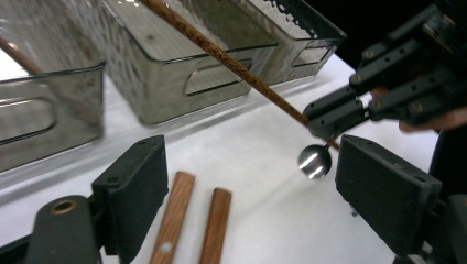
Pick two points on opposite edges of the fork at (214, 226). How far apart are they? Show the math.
True size ≈ 1.3 cm
Edge pixels: (207, 225), (225, 228)
Size in the image = sqrt((225 - 207)^2 + (228 - 225)^2) = 18 px
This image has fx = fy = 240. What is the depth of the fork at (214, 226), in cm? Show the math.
Distance = focal length * true size / size in the image = 240 * 1.3 / 18 = 17.3 cm
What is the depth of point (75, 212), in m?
0.058
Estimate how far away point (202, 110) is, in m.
0.264
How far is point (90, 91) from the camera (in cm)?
15.7
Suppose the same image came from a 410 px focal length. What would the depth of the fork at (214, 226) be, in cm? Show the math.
Distance = focal length * true size / size in the image = 410 * 1.3 / 18 = 29.6 cm
